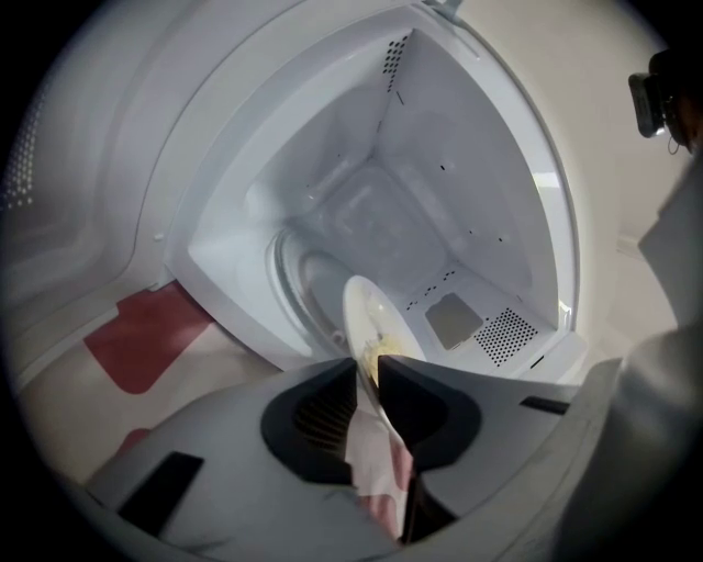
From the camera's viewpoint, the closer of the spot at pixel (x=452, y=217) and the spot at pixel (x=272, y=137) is the spot at pixel (x=272, y=137).
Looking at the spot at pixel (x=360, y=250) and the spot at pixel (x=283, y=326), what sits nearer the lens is the spot at pixel (x=283, y=326).
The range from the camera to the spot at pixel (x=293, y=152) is one hundred twenty-one millimetres.
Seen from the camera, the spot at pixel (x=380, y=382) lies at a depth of ninety-eight millimetres.
